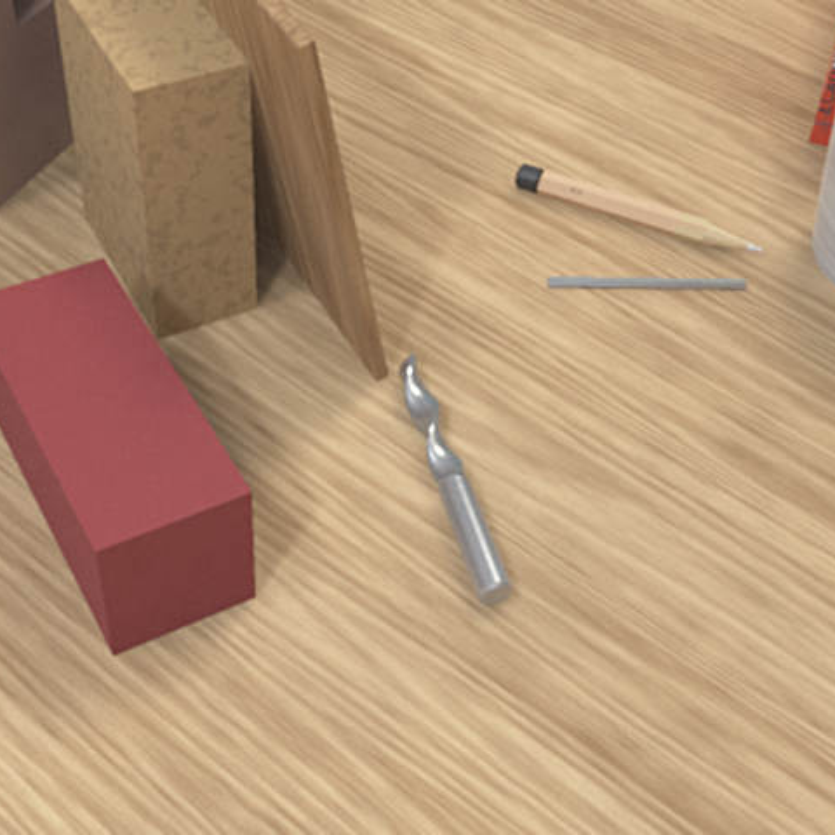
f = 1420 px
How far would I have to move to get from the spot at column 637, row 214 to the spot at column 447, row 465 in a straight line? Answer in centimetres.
13.1
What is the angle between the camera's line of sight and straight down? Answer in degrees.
43
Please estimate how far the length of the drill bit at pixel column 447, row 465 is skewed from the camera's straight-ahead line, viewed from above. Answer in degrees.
19
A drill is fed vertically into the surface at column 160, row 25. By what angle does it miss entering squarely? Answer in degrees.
0
